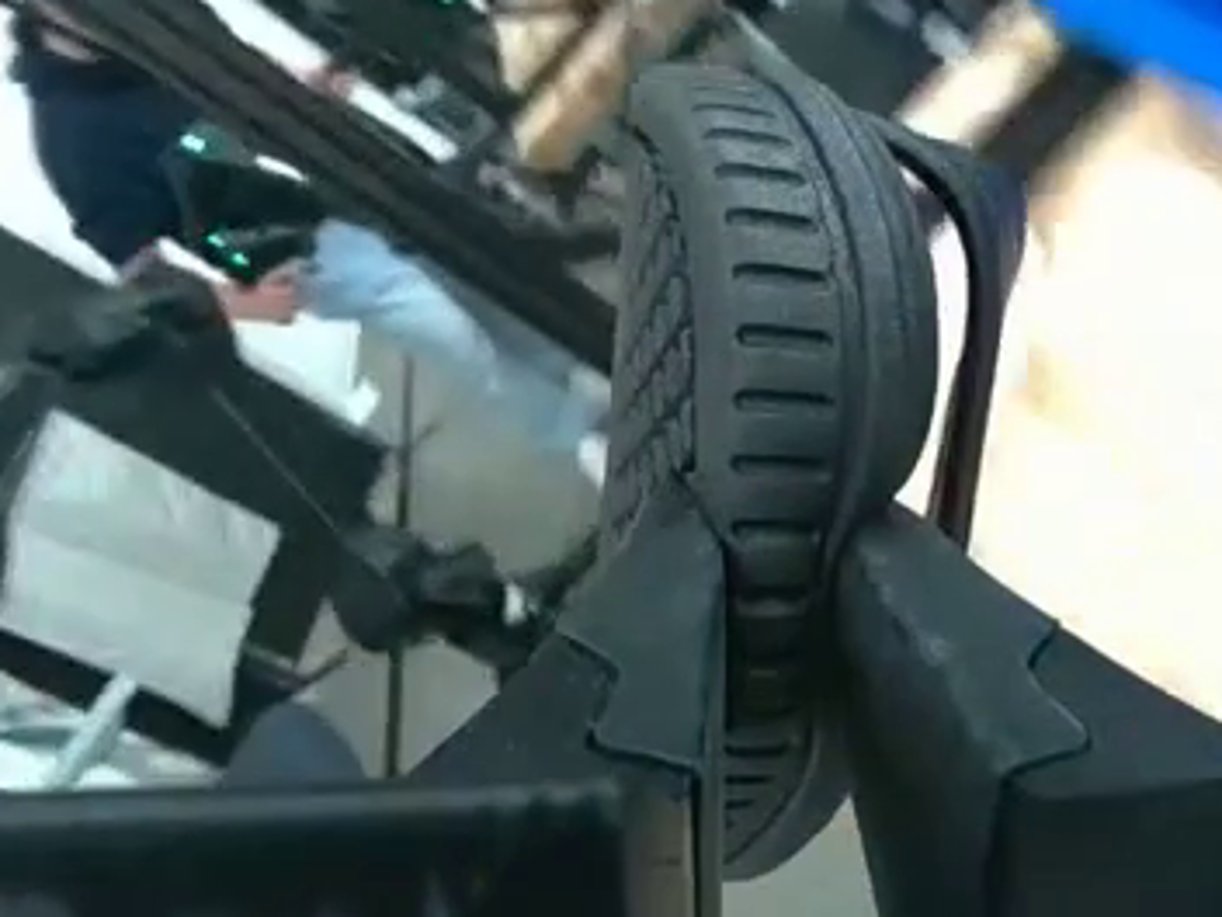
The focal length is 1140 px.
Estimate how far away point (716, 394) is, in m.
0.097
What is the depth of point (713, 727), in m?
0.066
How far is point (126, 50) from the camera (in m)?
0.590
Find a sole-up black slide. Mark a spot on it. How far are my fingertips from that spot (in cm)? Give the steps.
Where the fingertips would meet: pixel (802, 535), depth ≈ 10.9 cm
Sole-up black slide: pixel (775, 310), depth ≈ 9.8 cm
Ahead = object depth - fingertip depth = 9.8 - 10.9 = -1.1 cm
Right of the fingertips ≈ -0.3 cm
Down from the fingertips ≈ -2.1 cm
Distance = √(ahead² + right² + down²) = √((-1.1)² + (-0.3)² + (-2.1)²) = 2.4 cm
